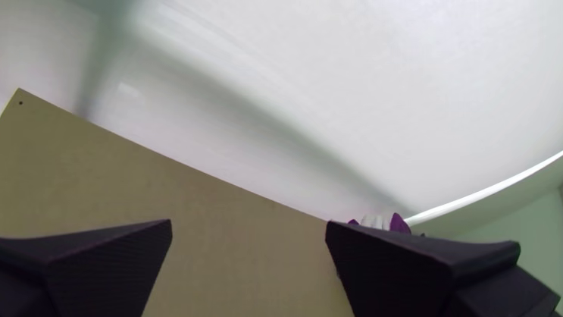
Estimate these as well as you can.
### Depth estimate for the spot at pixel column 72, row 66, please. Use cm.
~34.2 cm

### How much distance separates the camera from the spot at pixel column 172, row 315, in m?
~0.343 m

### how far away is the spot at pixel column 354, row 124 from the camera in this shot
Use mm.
~543 mm

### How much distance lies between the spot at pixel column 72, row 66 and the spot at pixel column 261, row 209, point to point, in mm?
~506 mm

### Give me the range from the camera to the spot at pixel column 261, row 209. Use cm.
~59.3 cm

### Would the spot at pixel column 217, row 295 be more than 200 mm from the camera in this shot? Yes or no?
Yes

